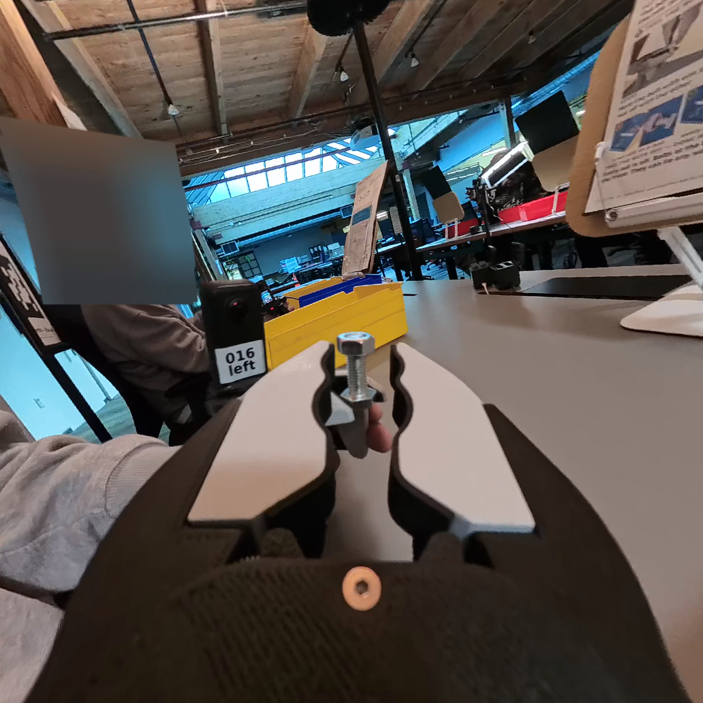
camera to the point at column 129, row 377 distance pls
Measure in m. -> 1.047
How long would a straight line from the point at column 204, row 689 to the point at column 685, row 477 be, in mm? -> 282
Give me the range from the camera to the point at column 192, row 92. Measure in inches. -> 179.2
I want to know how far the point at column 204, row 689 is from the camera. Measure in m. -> 0.040
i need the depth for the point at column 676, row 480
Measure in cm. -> 19.4
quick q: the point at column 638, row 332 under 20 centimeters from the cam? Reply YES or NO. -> NO
